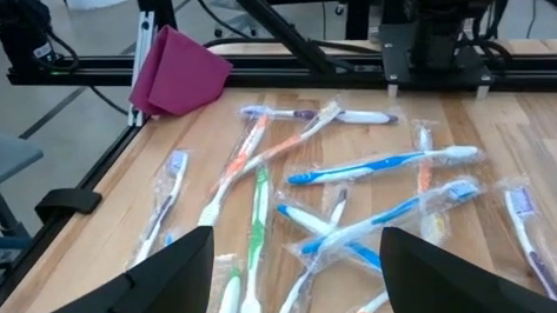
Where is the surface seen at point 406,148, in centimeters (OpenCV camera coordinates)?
(13.4, -0.8, 40.7)

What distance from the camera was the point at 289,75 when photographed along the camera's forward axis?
1.749 feet

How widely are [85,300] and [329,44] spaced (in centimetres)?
63.3

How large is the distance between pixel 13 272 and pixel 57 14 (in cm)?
409.1

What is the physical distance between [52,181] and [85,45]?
1581 mm

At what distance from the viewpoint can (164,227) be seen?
0.33 meters

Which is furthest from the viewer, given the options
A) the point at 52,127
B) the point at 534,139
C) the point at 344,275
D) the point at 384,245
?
the point at 52,127

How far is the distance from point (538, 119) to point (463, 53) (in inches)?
5.15

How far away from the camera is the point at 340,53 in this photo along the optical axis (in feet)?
2.04

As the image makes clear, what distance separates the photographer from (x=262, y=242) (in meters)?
0.30

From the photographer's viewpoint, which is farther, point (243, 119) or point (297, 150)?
point (243, 119)

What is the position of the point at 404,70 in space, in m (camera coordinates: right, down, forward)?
(0.163, -0.112, 0.511)

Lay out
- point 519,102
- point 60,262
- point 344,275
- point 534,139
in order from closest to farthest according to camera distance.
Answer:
point 344,275 < point 60,262 < point 534,139 < point 519,102

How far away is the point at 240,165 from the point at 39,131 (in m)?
2.16

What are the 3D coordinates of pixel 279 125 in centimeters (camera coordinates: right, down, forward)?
(0.1, -3.6, 45.4)

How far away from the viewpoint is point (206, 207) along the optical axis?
1.095ft

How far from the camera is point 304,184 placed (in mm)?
365

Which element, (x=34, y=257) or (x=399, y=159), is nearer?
(x=34, y=257)

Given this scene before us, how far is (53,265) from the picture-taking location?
0.30m

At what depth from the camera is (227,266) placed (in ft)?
0.95

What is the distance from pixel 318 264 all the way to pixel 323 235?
0.03m

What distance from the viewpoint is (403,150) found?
405mm

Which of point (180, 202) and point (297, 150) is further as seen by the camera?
point (297, 150)
